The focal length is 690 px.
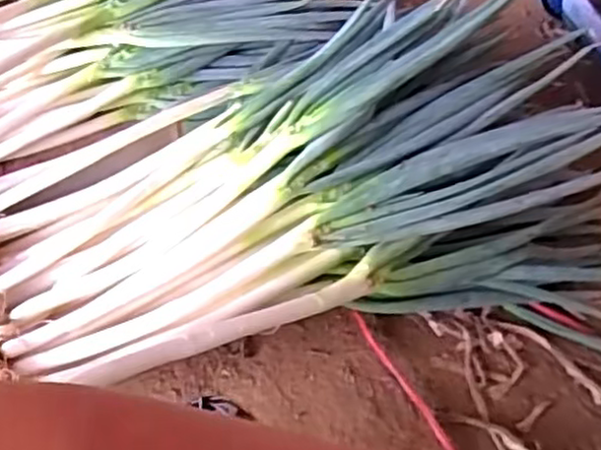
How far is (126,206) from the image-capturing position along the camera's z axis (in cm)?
86.0

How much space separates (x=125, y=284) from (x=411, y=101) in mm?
443

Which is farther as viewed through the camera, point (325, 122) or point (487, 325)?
point (487, 325)

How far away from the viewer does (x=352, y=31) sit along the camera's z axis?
101.6 centimetres

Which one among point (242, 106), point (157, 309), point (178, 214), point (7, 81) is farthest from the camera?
point (7, 81)

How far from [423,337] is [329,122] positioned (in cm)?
30.9

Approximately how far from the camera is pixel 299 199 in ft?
2.77

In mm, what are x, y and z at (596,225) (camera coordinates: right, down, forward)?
(431, -7, 1122)

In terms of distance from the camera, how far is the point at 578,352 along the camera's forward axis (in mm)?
999

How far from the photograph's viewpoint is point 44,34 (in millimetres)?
1043

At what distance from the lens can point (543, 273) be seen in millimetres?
916

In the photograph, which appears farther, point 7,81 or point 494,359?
point 7,81

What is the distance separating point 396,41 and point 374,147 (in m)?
0.16

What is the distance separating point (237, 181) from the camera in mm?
865

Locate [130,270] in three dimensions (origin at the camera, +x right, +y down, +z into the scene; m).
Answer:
(-0.196, 0.051, 0.792)

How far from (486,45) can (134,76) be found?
544 mm

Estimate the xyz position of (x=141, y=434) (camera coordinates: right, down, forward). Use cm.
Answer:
(-6.9, 8.8, 30.5)

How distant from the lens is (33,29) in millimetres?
1057

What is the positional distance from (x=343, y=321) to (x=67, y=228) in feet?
1.23

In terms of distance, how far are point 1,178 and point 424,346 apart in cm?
63.4

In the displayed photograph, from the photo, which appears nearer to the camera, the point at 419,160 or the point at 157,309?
the point at 157,309

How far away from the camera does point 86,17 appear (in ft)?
3.54

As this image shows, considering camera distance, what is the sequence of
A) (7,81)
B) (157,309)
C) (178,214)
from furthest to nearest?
1. (7,81)
2. (178,214)
3. (157,309)
